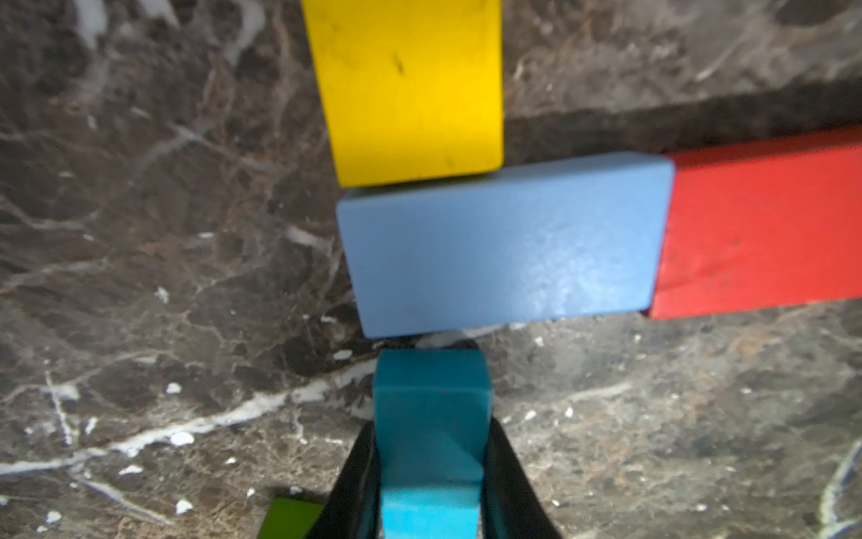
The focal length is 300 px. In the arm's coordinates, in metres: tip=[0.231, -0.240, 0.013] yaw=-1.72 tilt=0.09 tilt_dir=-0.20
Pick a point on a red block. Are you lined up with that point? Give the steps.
Red block: at (766, 227)
Spot straight below the gripper: (424, 432)
Error right in the picture ≈ 0.062 m
Error up in the picture ≈ 0.067 m
Picture right, in the arm's axes = (cos(yaw), sin(yaw)) = (cos(-1.72), sin(-1.72)) = (-0.149, -0.989)
Picture up, in the arm's axes = (-sin(yaw), cos(yaw)) = (0.989, -0.149)
Move = error right × picture right + error up × picture up = 0.062 × (-0.149, -0.989) + 0.067 × (0.989, -0.149) = (0.057, -0.071) m
Goal = tip + move = (0.231, -0.240) + (0.057, -0.071) = (0.288, -0.311) m
Length of the move = √(0.057² + (-0.071)²) = 0.091 m
Lined up (within 0.02 m)? 0.091 ≥ 0.02, so no
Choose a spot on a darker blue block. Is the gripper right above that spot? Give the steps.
Darker blue block: at (431, 401)
Spot straight below the gripper: (424, 432)
Error right in the picture ≈ 0.001 m
Error up in the picture ≈ 0.025 m
Picture right, in the arm's axes = (cos(yaw), sin(yaw)) = (cos(-1.72), sin(-1.72)) = (-0.149, -0.989)
Picture up, in the arm's axes = (-sin(yaw), cos(yaw)) = (0.989, -0.149)
Move = error right × picture right + error up × picture up = 0.001 × (-0.149, -0.989) + 0.025 × (0.989, -0.149) = (0.025, -0.005) m
Goal = tip + move = (0.231, -0.240) + (0.025, -0.005) = (0.256, -0.245) m
Length of the move = √(0.025² + (-0.005)²) = 0.025 m
Lined up (within 0.02 m)? 0.025 ≥ 0.02, so no
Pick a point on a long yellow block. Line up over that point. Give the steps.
Long yellow block: at (405, 84)
Spot straight below the gripper: (424, 432)
Error right in the picture ≈ -0.002 m
Error up in the picture ≈ 0.089 m
Picture right, in the arm's axes = (cos(yaw), sin(yaw)) = (cos(-1.72), sin(-1.72)) = (-0.149, -0.989)
Picture up, in the arm's axes = (-sin(yaw), cos(yaw)) = (0.989, -0.149)
Move = error right × picture right + error up × picture up = -0.002 × (-0.149, -0.989) + 0.089 × (0.989, -0.149) = (0.088, -0.011) m
Goal = tip + move = (0.231, -0.240) + (0.088, -0.011) = (0.319, -0.251) m
Length of the move = √(0.088² + (-0.011)²) = 0.089 m
Already lined up (within 0.02 m)? 0.089 ≥ 0.02, so no
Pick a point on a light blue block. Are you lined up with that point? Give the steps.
Light blue block: at (504, 244)
Spot straight below the gripper: (424, 432)
Error right in the picture ≈ 0.015 m
Error up in the picture ≈ 0.064 m
Picture right, in the arm's axes = (cos(yaw), sin(yaw)) = (cos(-1.72), sin(-1.72)) = (-0.149, -0.989)
Picture up, in the arm's axes = (-sin(yaw), cos(yaw)) = (0.989, -0.149)
Move = error right × picture right + error up × picture up = 0.015 × (-0.149, -0.989) + 0.064 × (0.989, -0.149) = (0.061, -0.024) m
Goal = tip + move = (0.231, -0.240) + (0.061, -0.024) = (0.292, -0.264) m
Length of the move = √(0.061² + (-0.024)²) = 0.066 m
Lined up (within 0.02 m)? 0.066 ≥ 0.02, so no
